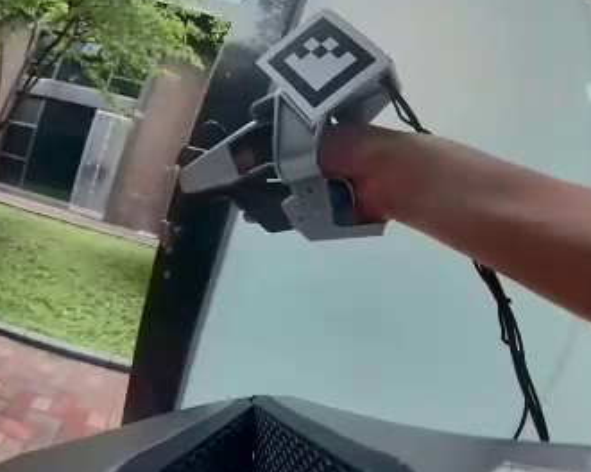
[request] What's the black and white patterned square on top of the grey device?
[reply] It's a fiducial marker, like the tags used for visual tracking.
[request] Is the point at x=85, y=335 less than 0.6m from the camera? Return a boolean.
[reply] false
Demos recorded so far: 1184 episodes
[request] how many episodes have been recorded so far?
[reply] 1184 episodes
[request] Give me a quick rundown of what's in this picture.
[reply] A person's arm with a grey handheld device is reaching to the dark edge of a large pale panel, with a lawn, brick paving and a building outside.
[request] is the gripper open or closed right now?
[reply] Can't tell from this view.
